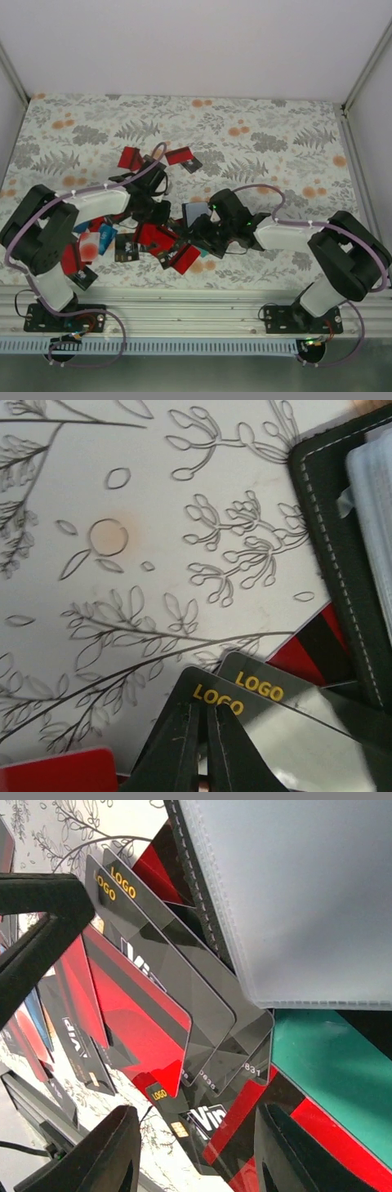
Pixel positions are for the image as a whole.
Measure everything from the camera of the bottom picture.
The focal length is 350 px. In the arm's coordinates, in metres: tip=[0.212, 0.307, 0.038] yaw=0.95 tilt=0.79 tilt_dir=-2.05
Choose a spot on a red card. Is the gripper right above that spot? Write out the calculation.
Red card: at (133, 1016)
Going straight down, the gripper lands at: (266, 1071)
Gap right in the picture ~ -0.075 m
Gap up in the picture ~ -0.013 m, ignoring height (the point only appears above the landing spot because of the viewpoint)
Picture right, in the arm's axes = (cos(yaw), sin(yaw)) = (cos(0.95), sin(0.95)) = (0.582, 0.813)
Picture up, in the arm's axes = (-sin(yaw), cos(yaw)) = (-0.813, 0.582)
Move = gap right * picture right + gap up * picture up = -0.075 * (0.582, 0.813) + (-0.013) * (-0.813, 0.582) = (-0.033, -0.069) m
New position = tip + move = (0.212, 0.307) + (-0.033, -0.069) = (0.179, 0.238) m
Length of the move = sqrt((-0.033)**2 + (-0.069)**2) = 0.076 m
Lined up (within 0.02 m)? 0.076 >= 0.02, so no
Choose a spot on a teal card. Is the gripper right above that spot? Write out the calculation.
Teal card: at (386, 1079)
Going straight down, the gripper lands at: (266, 1071)
Gap right in the picture ~ 0.032 m
Gap up in the picture ~ 0.018 m, ignoring height (the point only appears below the landing spot because of the viewpoint)
Picture right, in the arm's axes = (cos(yaw), sin(yaw)) = (cos(0.95), sin(0.95)) = (0.582, 0.813)
Picture up, in the arm's axes = (-sin(yaw), cos(yaw)) = (-0.813, 0.582)
Move = gap right * picture right + gap up * picture up = 0.032 * (0.582, 0.813) + 0.018 * (-0.813, 0.582) = (0.004, 0.036) m
New position = tip + move = (0.212, 0.307) + (0.004, 0.036) = (0.216, 0.343) m
Length of the move = sqrt(0.004**2 + 0.036**2) = 0.036 m
Lined up (within 0.02 m)? 0.036 >= 0.02, so no
